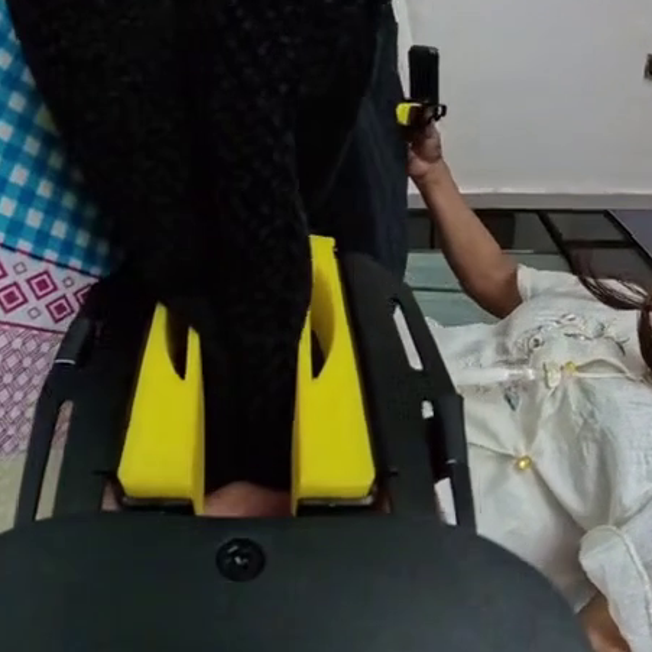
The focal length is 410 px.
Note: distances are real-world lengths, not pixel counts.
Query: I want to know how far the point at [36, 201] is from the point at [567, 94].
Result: About 65.8 inches.
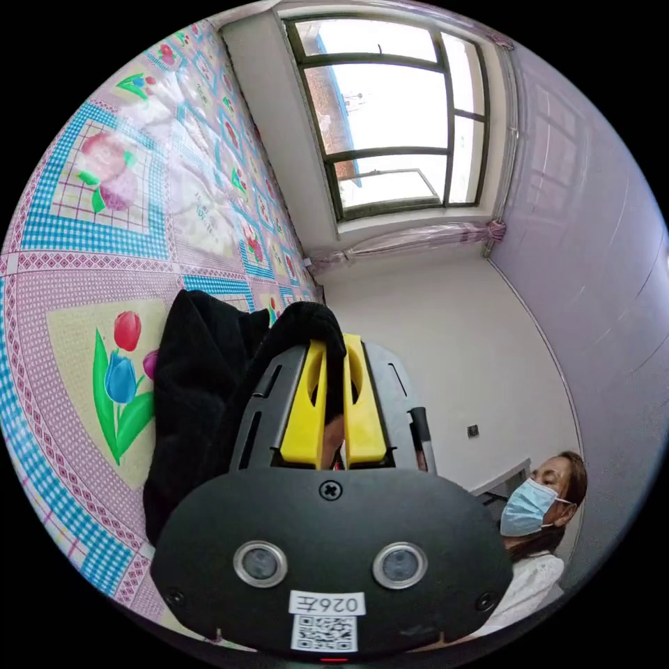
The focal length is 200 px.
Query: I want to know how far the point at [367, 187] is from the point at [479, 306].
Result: About 68.7 inches.
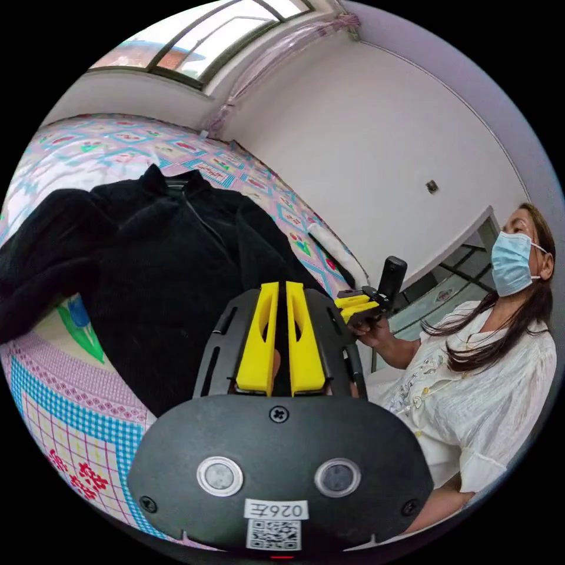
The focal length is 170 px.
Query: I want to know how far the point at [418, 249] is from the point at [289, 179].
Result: About 52.6 inches.
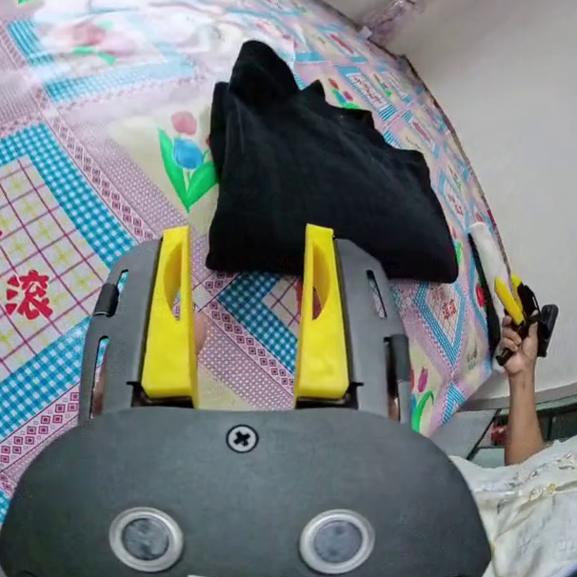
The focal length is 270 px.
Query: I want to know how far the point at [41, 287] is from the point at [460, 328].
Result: About 31.1 inches.
